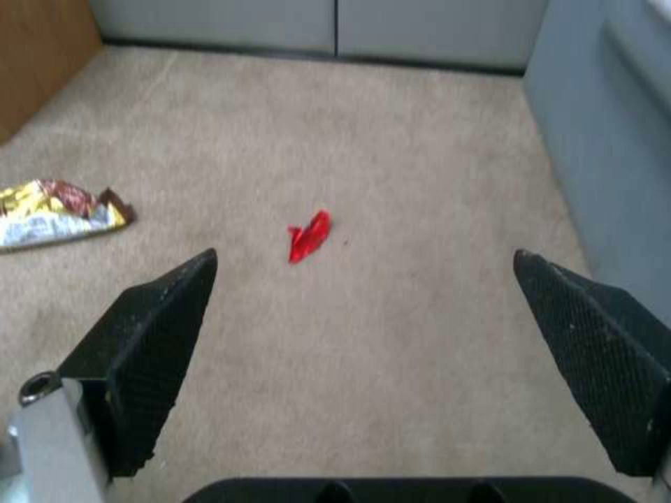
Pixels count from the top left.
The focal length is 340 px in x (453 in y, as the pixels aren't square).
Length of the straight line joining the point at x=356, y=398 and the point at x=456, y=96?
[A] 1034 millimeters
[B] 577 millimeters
B
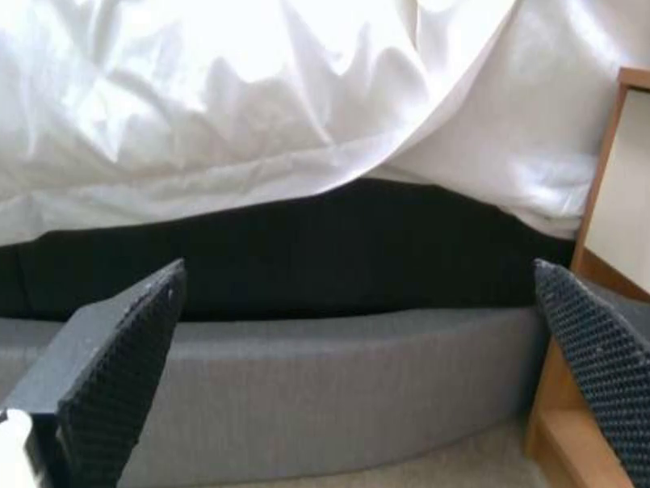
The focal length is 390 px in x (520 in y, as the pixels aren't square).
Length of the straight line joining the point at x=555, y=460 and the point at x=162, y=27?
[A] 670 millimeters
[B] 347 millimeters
A
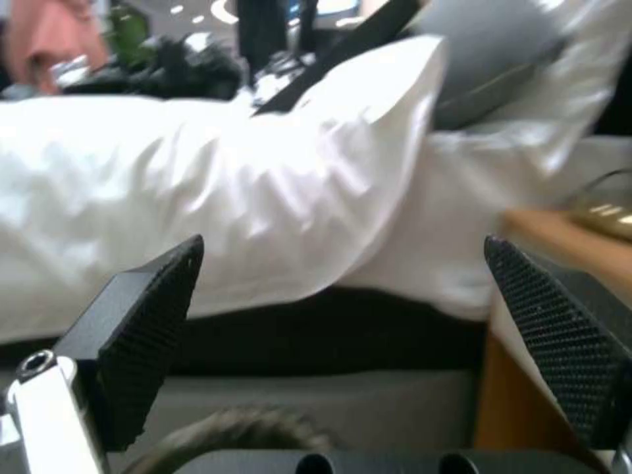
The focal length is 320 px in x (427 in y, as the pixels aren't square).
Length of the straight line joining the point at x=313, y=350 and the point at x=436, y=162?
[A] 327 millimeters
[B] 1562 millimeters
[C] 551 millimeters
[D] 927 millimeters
A
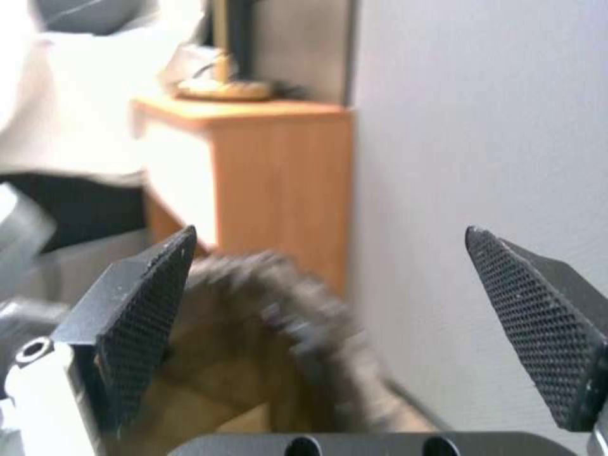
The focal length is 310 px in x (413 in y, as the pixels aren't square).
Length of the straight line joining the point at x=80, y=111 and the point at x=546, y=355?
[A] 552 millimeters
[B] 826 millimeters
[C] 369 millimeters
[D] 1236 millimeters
B
